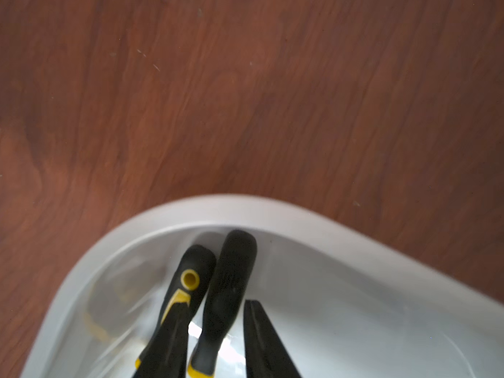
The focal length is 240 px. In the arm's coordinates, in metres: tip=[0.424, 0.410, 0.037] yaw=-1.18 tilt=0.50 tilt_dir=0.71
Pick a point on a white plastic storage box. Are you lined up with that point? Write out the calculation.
White plastic storage box: at (385, 331)
Spot straight below the gripper: (222, 318)
Error right in the image ≈ 0.067 m
Error up in the image ≈ -0.009 m
Image right, in the arm's axes = (cos(yaw), sin(yaw)) = (cos(-1.18), sin(-1.18)) = (0.381, -0.925)
Image up, in the arm's axes = (-sin(yaw), cos(yaw)) = (0.925, 0.381)
Move = error right × image right + error up × image up = 0.067 × (0.381, -0.925) + (-0.009) × (0.925, 0.381) = (0.017, -0.065) m
Goal = tip + move = (0.424, 0.410) + (0.017, -0.065) = (0.441, 0.345) m
Length of the move = √(0.017² + (-0.065)²) = 0.067 m
Lined up (within 0.02 m)? 0.067 ≥ 0.02, so no
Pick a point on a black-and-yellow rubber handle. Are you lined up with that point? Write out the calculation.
Black-and-yellow rubber handle: at (237, 272)
Spot straight below the gripper: (222, 318)
Error right in the image ≈ 0.006 m
Error up in the image ≈ 0.016 m
Image right, in the arm's axes = (cos(yaw), sin(yaw)) = (cos(-1.18), sin(-1.18)) = (0.381, -0.925)
Image up, in the arm's axes = (-sin(yaw), cos(yaw)) = (0.925, 0.381)
Move = error right × image right + error up × image up = 0.006 × (0.381, -0.925) + 0.016 × (0.925, 0.381) = (0.017, 0.001) m
Goal = tip + move = (0.424, 0.410) + (0.017, 0.001) = (0.441, 0.411) m
Length of the move = √(0.017² + 0.001²) = 0.017 m
Lined up (within 0.02 m)? 0.017 < 0.02, so yes
